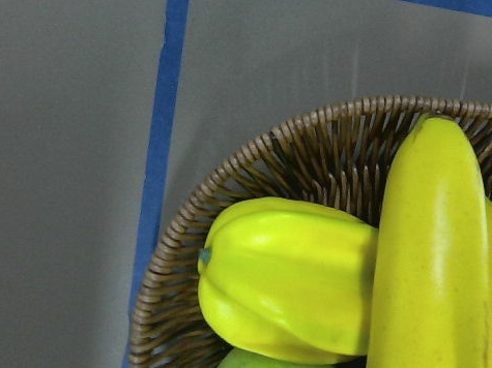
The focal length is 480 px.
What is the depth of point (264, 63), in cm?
23.0
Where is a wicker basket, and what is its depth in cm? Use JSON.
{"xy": [328, 155], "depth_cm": 21.1}
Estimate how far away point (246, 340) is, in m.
0.172
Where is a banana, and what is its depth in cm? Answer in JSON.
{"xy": [430, 300], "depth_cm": 14.2}
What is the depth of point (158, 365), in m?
0.208
